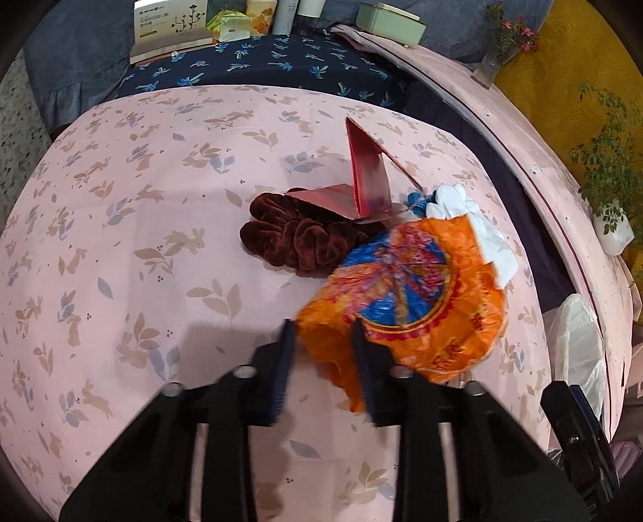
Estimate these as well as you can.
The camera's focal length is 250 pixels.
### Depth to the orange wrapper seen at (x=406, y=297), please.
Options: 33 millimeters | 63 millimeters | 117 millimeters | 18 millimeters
117 millimeters

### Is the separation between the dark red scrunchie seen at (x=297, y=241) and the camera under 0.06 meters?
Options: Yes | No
No

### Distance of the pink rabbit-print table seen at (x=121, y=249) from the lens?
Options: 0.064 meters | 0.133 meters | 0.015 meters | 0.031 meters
0.133 meters

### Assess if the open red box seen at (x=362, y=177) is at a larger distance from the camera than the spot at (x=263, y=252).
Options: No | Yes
No

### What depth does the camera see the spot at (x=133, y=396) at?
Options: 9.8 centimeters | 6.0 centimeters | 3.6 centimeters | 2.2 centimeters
9.8 centimeters

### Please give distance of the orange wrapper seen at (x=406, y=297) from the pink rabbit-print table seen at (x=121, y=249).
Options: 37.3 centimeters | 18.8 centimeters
18.8 centimeters

